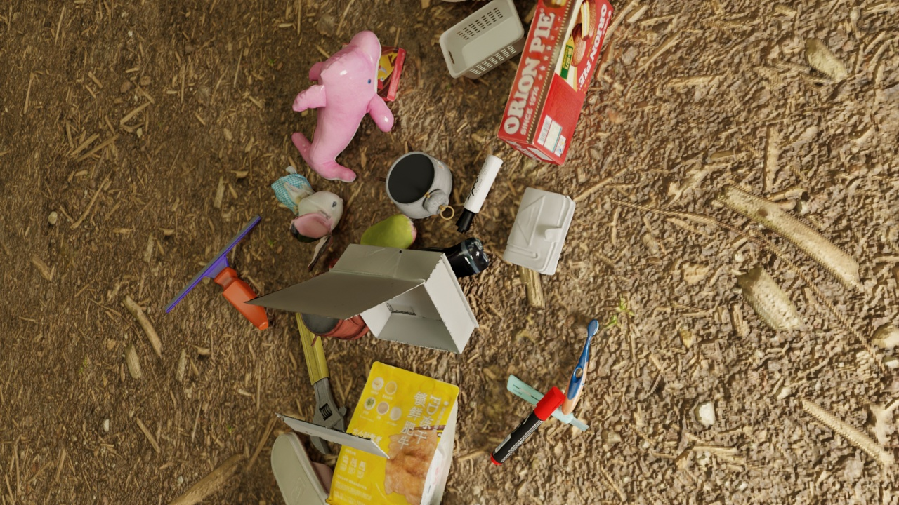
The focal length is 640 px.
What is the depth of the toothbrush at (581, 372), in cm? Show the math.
Edges: (597, 320), (566, 414)
Actual span across the line of sight ≈ 13.4 cm
Apparent span = √((597 − 566)² + (414 − 320)²) = 99 px
Distance from the camera = focal length × actual span ÷ apparent span = 640 × 13.4 ÷ 99 = 86.6 cm
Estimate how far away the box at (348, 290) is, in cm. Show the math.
Edges: (238, 306), (469, 303)
Actual span across the line of sight ≈ 30.4 cm
Apparent span = √((469 − 238)² + (306 − 303)²) = 231 px
Distance from the camera = focal length × actual span ÷ apparent span = 640 × 30.4 ÷ 231 = 84.2 cm
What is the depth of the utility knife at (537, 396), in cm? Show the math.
Edges: (507, 380), (584, 431)
Actual span across the line of sight ≈ 12.7 cm
Apparent span = √((584 − 507)² + (431 − 380)²) = 92 px
Distance from the camera = focal length × actual span ÷ apparent span = 640 × 12.7 ÷ 92 = 88.3 cm
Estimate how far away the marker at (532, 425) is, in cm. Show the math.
Edges: (561, 391), (491, 462)
Actual span across the line of sight ≈ 13.6 cm
Apparent span = √((561 − 491)² + (462 − 391)²) = 100 px
Distance from the camera = focal length × actual span ÷ apparent span = 640 × 13.6 ÷ 100 = 87.0 cm
